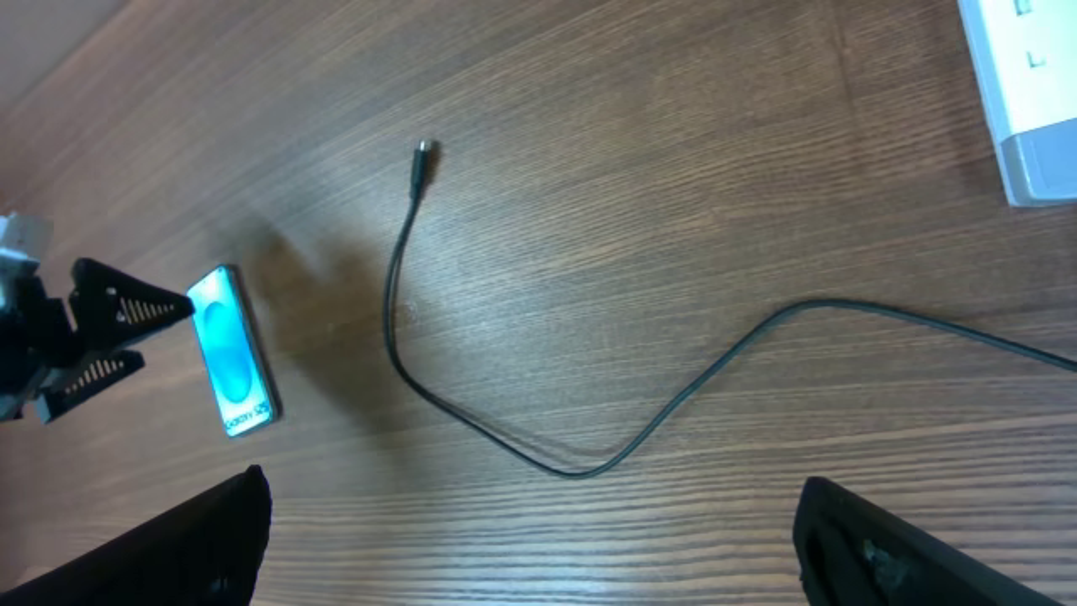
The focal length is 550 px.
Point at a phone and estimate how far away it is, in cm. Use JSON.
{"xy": [241, 381], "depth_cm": 47.1}
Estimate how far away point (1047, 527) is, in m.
0.244
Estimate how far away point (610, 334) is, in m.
0.330
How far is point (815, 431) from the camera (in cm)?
28.4
